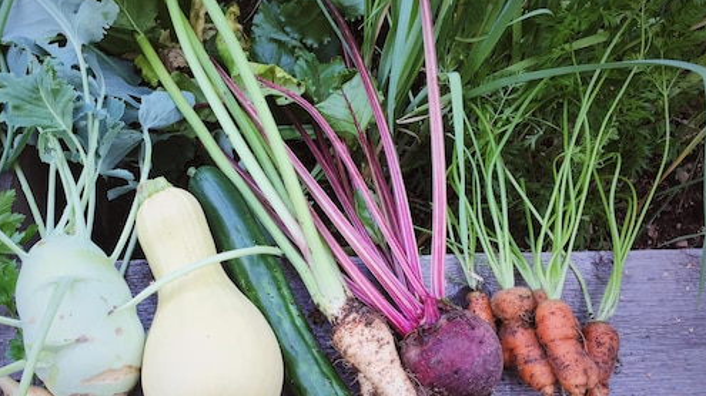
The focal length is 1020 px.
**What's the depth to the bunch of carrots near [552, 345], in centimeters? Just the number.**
77.8

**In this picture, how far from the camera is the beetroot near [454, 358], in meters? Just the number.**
0.733

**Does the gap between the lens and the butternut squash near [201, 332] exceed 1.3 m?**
no

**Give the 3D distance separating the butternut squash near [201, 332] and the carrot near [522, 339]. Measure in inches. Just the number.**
9.9

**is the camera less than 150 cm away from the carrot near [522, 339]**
yes

